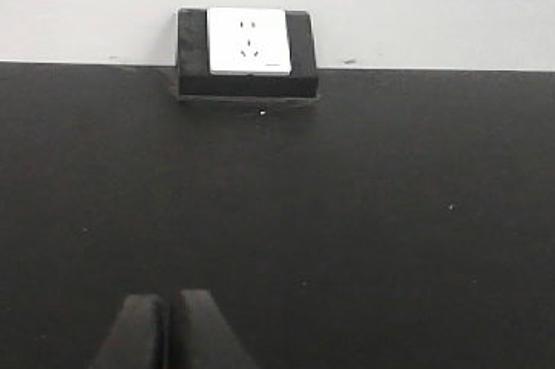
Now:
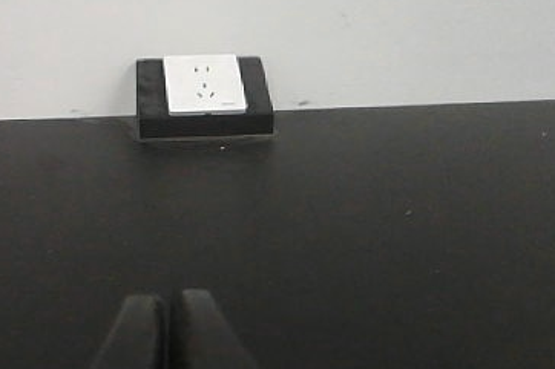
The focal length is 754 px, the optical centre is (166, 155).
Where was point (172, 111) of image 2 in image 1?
[214, 69]
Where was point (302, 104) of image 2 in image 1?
[349, 63]
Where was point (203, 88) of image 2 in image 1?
[247, 45]
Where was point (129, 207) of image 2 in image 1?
[164, 180]
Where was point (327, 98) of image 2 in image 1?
[375, 58]
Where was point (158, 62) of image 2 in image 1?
[202, 13]
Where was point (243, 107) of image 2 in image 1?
[287, 70]
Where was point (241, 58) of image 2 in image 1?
[289, 14]
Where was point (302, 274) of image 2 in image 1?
[335, 276]
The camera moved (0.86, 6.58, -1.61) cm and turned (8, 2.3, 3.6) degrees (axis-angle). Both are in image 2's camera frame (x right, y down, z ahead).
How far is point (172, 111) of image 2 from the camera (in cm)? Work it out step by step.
In image 1: (214, 69)
Lens distortion: small
With the camera's turn undone = (214, 69) rotated by (-8, -2.3, -3.6) degrees = (181, 173)
Shift in y = 173 − 111 = 62 px
Pixels from centre = 173 − 155 = 18 px
Depth = (focal length × move down − pixels from centre × move ahead) ÷ shift = (754 × 6.58 − 18 × (-1.61)) ÷ 62 = (4961.32 − (-28.98)) ÷ 62 = 4990.3 ÷ 62 = 80.5 cm
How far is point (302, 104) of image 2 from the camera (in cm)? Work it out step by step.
In image 1: (349, 63)
Lens distortion: small
With the camera's turn undone = (349, 63) rotated by (-8, -2.3, -3.6) degrees = (313, 159)
Shift in y = 159 − 104 = 55 px
Pixels from centre = 159 − 155 = 4 px
Depth = (focal length × move down − pixels from centre × move ahead) ÷ shift = (754 × 6.58 − 4 × (-1.61)) ÷ 55 = (4961.32 − (-6.44)) ÷ 55 = 4967.76 ÷ 55 = 90.3 cm
